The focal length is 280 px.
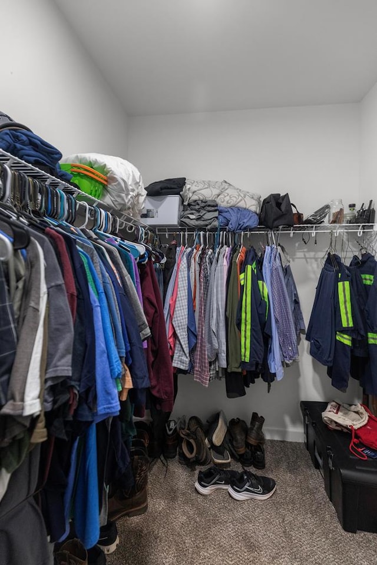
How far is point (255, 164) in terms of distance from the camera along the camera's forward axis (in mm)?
2422

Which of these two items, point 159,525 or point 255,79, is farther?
point 255,79

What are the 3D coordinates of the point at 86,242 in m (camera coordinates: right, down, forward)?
(-0.36, -0.14, 0.99)

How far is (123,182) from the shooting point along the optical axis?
1420mm

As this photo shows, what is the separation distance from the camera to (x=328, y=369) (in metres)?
2.03

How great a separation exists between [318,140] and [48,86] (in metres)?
2.03

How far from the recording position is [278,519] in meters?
1.60

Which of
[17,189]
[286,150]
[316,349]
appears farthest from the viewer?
[286,150]

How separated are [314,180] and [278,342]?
1432 millimetres

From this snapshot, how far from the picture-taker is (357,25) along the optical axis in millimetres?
1585

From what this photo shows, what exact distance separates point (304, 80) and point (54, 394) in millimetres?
2511

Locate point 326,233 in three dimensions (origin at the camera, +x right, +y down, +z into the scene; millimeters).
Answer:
(1157, -412, 2340)

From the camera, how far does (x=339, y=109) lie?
2.31 meters

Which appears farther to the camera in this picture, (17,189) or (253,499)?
(253,499)

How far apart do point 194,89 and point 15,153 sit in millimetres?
1742

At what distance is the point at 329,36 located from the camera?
1.66 m

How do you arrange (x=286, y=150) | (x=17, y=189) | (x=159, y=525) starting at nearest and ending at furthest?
(x=17, y=189) < (x=159, y=525) < (x=286, y=150)

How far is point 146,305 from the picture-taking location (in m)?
1.35

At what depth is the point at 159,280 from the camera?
1930mm

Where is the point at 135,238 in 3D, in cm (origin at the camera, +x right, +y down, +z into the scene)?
(-36, -30, 189)

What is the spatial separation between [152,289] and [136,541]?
4.37 feet

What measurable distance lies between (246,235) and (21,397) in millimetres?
2014
